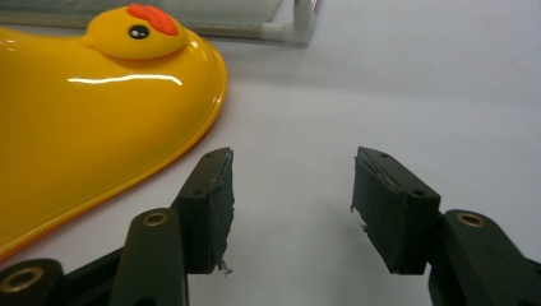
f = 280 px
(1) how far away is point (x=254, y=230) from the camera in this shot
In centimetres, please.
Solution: About 12.1 centimetres.
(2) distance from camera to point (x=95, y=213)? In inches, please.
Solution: About 5.2 inches.
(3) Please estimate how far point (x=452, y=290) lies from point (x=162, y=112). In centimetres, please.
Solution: About 12.5 centimetres.
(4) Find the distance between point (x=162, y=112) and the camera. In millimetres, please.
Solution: About 131 millimetres.
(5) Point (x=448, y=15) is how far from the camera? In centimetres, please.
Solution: About 19.6 centimetres.
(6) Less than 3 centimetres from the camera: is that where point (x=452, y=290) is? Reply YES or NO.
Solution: NO.
